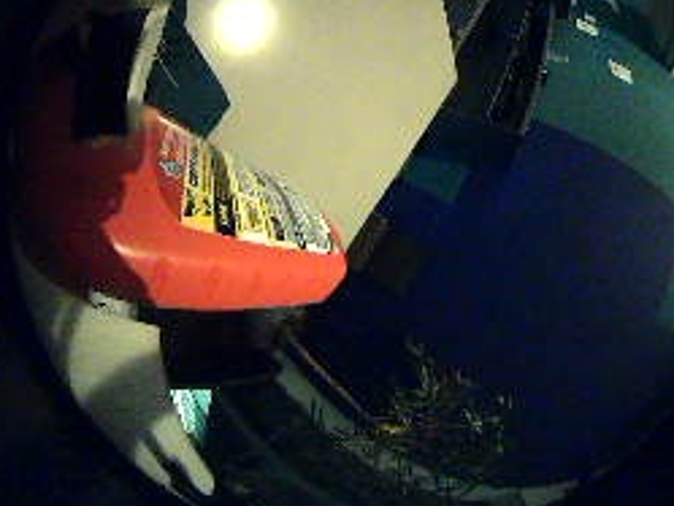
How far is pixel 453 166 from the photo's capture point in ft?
4.01

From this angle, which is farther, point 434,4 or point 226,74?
point 434,4

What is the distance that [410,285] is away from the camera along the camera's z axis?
58.24 inches

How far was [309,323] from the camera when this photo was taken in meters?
2.22

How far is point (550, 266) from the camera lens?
2.815ft

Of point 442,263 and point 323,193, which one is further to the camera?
point 442,263

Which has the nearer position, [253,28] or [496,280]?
[253,28]

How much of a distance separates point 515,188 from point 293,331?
213.3cm

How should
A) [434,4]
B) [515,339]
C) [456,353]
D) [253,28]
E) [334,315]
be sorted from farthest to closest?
[334,315] > [456,353] > [515,339] > [434,4] > [253,28]

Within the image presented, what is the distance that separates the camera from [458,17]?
63.6 centimetres

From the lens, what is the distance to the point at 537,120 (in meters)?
0.75

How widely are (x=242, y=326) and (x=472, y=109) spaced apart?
2371 mm

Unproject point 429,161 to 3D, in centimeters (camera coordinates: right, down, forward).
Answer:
(71.2, -69.0, 134.8)

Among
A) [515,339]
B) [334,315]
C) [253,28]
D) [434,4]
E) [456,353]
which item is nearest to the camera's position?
[253,28]

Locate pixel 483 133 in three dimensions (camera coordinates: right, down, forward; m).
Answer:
(0.764, -0.581, 0.750)

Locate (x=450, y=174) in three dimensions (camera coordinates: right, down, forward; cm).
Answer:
(82.5, -53.5, 124.1)

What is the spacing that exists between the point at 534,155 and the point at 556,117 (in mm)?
383

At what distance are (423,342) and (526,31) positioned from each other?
100.13 inches

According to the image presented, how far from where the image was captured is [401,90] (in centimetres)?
35.1

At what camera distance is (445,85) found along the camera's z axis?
432 mm

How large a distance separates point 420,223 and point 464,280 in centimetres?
51.2

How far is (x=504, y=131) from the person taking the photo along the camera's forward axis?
24.40 inches

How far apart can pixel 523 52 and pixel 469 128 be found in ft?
3.06
